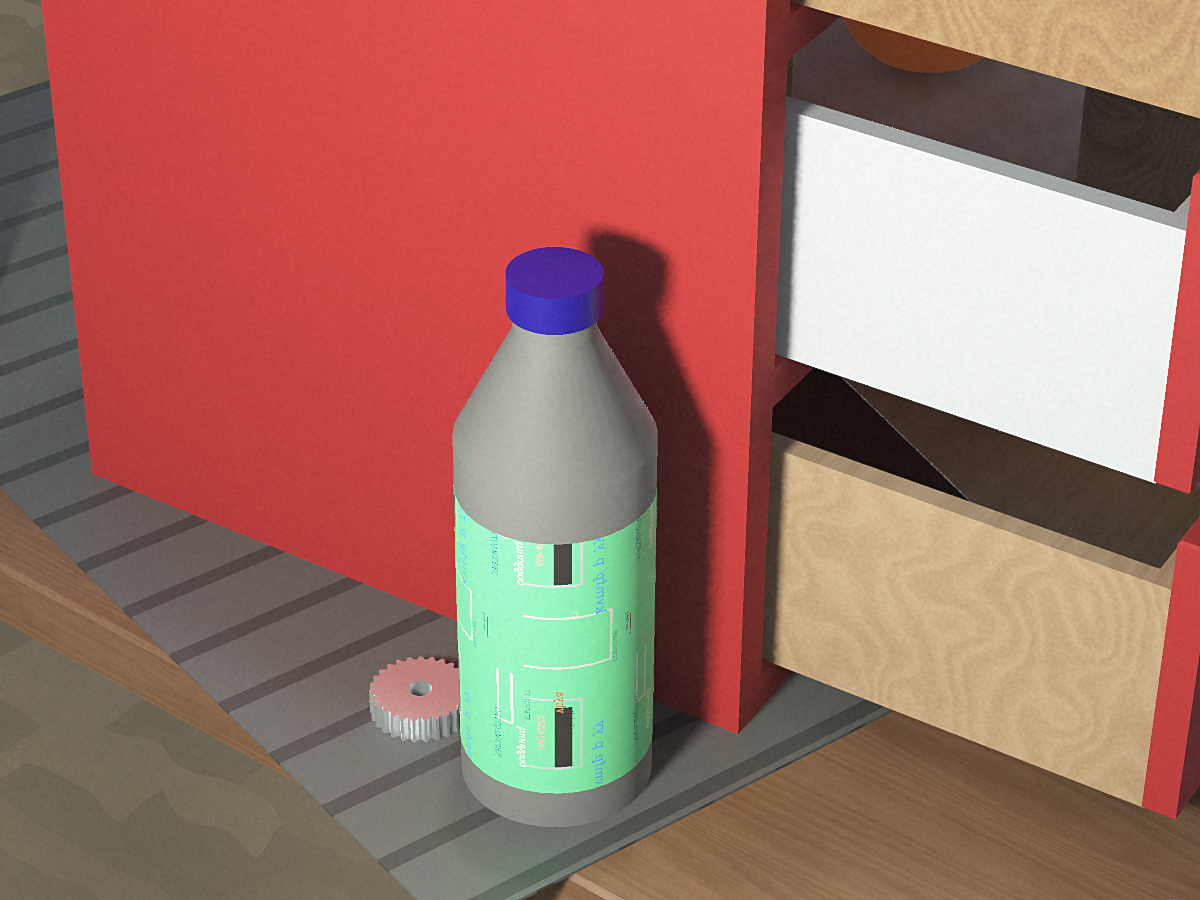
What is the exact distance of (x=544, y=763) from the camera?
1.037 meters

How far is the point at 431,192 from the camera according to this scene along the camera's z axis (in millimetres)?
1043

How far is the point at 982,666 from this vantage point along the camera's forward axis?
1.048 metres

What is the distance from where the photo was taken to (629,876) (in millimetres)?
1036

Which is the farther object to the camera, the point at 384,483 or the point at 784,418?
the point at 784,418

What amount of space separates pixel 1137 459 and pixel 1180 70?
134 mm

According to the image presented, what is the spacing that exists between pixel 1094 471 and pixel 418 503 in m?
0.259

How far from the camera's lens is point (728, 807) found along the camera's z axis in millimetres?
1064

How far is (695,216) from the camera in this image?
3.237 ft

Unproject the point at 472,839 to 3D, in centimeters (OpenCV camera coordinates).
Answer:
(-4.2, 12.9, 104.8)

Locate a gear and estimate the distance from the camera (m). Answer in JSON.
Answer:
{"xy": [416, 699], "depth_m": 1.092}

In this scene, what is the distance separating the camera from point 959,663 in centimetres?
105.3

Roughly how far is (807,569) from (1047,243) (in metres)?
0.171

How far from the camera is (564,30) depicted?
0.978 m

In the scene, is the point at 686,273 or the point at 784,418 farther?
the point at 784,418

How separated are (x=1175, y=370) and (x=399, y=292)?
0.901 ft

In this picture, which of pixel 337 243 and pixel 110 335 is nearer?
pixel 337 243

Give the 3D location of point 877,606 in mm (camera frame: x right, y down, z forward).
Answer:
(93, 52, 1061)
